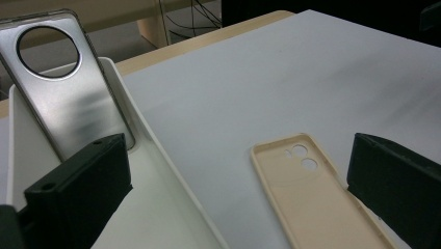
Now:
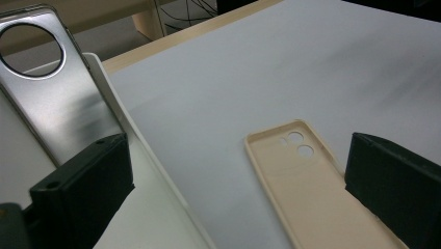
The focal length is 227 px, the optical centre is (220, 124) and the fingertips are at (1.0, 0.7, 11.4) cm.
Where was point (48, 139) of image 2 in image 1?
[56, 136]
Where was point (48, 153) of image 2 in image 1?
[56, 149]
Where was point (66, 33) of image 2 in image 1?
[84, 37]
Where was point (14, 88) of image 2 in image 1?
[29, 87]
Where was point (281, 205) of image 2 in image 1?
[285, 214]
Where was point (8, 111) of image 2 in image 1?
[23, 110]
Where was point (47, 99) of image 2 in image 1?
[59, 99]
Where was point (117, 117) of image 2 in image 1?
[125, 119]
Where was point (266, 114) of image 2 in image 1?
[272, 126]
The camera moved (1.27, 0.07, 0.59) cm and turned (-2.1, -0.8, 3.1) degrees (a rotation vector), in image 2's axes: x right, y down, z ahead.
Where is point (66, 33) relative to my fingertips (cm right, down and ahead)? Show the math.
Same point in image 1: (84, 37)
Lens distortion: small
Without the rotation = (84, 37) rotated by (2.1, 0.8, -3.1) degrees = (82, 36)
Disparity in x = 82 - 66 = 16 px
Pixels from centre = 82 - 220 = -138 px
Depth = (focal length * move right - pixels from centre * move ahead) / disparity = (227 * 1.27 - (-138) * 0.59) / 16 = (288.29 - (-81.42)) / 16 = 369.71 / 16 = 23.1 cm
Right of the camera ≈ -15.9 cm
Down from the camera ≈ -9.5 cm
Offset = (right, down, depth) - fingertips = (-15.9, -9.5, 23.1) - (1.0, 0.7, 11.4) = (-16.9, -10.2, 11.7) cm
If I closed now, would that point be between the fingertips? no
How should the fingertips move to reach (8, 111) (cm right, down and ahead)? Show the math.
Same point in image 1: (23, 110)
Lens distortion: small
Without the rotation = (23, 110) rotated by (2.1, 0.8, -3.1) degrees = (27, 112)
Disparity in x = 27 - 8 = 19 px
Pixels from centre = 27 - 220 = -193 px
Depth = (focal length * move right - pixels from centre * move ahead) / disparity = (227 * 1.27 - (-193) * 0.59) / 19 = (288.29 - (-113.87)) / 19 = 402.16 / 19 = 21.2 cm
Right of the camera ≈ -20.0 cm
Down from the camera ≈ -1.3 cm
Offset = (right, down, depth) - fingertips = (-20.0, -1.3, 21.2) - (1.0, 0.7, 11.4) = (-21.0, -2.0, 9.8) cm
If I closed now, would that point be between the fingertips? no
